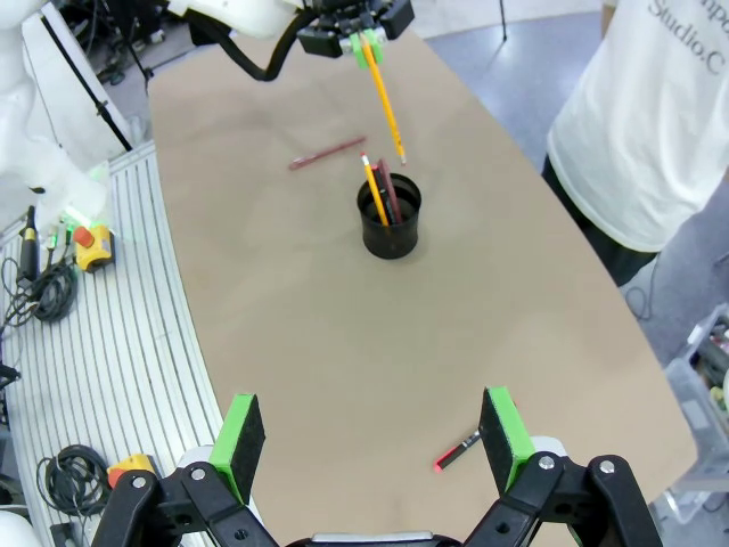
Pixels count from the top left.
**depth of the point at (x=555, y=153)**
76.5 cm

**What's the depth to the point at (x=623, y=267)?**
78.2 cm

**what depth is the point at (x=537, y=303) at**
55.6 cm

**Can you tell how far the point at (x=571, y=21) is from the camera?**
226.1 cm

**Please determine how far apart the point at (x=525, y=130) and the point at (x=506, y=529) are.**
212.1 cm

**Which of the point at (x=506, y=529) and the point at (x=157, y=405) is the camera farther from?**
the point at (x=157, y=405)

